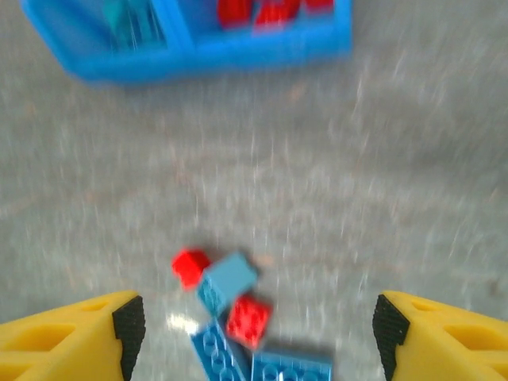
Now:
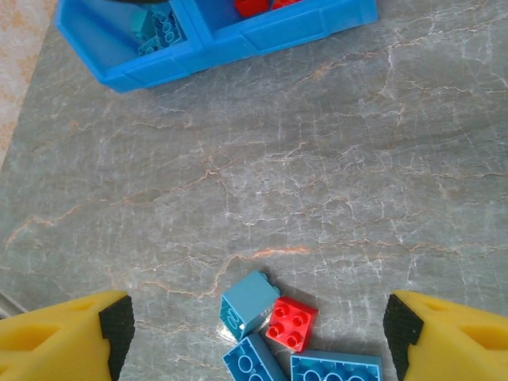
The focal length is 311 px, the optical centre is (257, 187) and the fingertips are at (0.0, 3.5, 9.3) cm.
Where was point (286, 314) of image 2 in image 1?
[245, 311]
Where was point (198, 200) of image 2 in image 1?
[167, 202]
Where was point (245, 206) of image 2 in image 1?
[215, 214]
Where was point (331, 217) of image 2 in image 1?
[296, 230]
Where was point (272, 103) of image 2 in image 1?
[247, 117]
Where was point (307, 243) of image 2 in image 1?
[272, 253]
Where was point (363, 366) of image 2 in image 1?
[318, 365]
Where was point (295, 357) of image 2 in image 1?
[257, 352]
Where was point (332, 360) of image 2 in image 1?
[290, 358]
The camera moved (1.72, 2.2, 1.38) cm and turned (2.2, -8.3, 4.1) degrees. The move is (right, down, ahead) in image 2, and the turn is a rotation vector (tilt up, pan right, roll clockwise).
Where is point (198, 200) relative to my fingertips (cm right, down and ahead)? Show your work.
Same point in image 1: (167, 202)
Lens distortion: small
With the camera's turn undone = (167, 202) rotated by (-2.2, 8.3, -4.1) degrees = (216, 218)
Parallax in x = 216 - 198 = 18 px
Pixels from centre = 216 - 257 = -41 px
Depth = (focal length · move right - pixels from centre · move ahead) / parallax = (311 · 1.72 - (-41) · 1.38) / 18 = (534.92 - (-56.58)) / 18 = 591.5 / 18 = 32.9 cm
Right of the camera = (x - centre x) · depth / focal length = (198 - 257) · 32.9 / 311 = -6.2 cm
Down from the camera = (y - centre y) · depth / focal length = (200 - 187) · 32.9 / 311 = 1.4 cm
From the fingertips = (right, down, depth) - fingertips = (-6.2, 1.4, 32.9) - (0.0, 3.5, 9.3) = (-6.2, -2.1, 23.6) cm
Would closing now pinch that exact spot? no
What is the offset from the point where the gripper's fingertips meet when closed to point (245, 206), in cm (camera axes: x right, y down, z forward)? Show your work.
Same point in image 1: (215, 214)
Lens distortion: small
With the camera's turn undone = (215, 214) rotated by (-2.2, 8.3, -4.1) degrees = (263, 227)
Parallax in y = 227 - 206 = 21 px
Pixels from centre = 227 - 187 = 40 px
Depth = (focal length · move down - pixels from centre · move ahead) / parallax = (311 · 2.2 - 40 · 1.38) / 21 = (684.2 - 55.2) / 21 = 629 / 21 = 30.0 cm
Right of the camera = (x - centre x) · depth / focal length = (245 - 257) · 30.0 / 311 = -1.2 cm
Down from the camera = (y - centre y) · depth / focal length = (206 - 187) · 30.0 / 311 = 1.8 cm
From the fingertips = (right, down, depth) - fingertips = (-1.2, 1.8, 30.0) - (0.0, 3.5, 9.3) = (-1.2, -1.7, 20.7) cm
Would closing now pinch that exact spot? no
